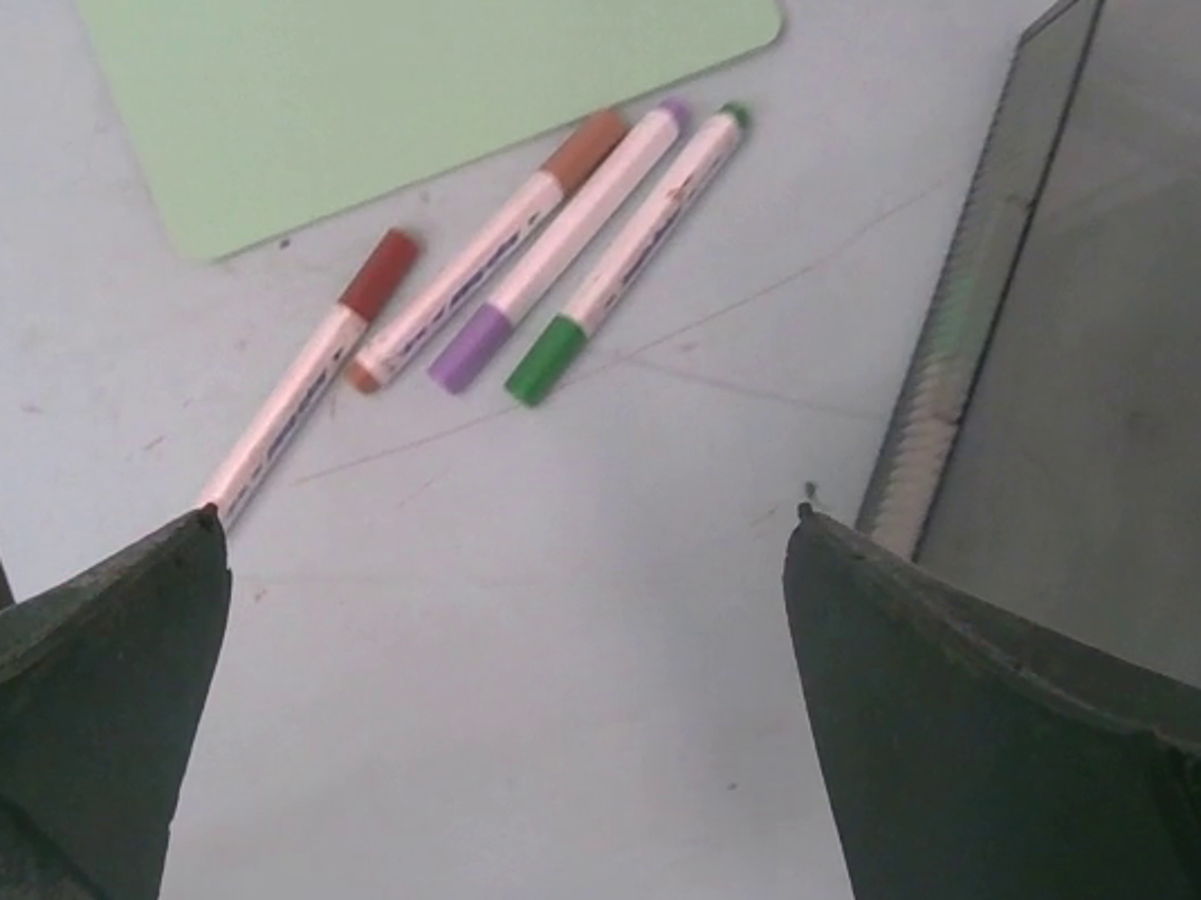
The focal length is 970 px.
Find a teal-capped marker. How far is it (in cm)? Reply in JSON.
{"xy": [575, 322], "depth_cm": 31.0}
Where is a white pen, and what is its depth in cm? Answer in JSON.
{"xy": [616, 180], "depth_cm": 31.6}
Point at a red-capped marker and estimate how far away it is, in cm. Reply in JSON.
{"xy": [306, 382], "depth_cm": 30.4}
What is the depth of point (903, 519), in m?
0.28
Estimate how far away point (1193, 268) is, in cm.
33.2
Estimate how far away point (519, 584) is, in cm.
31.2
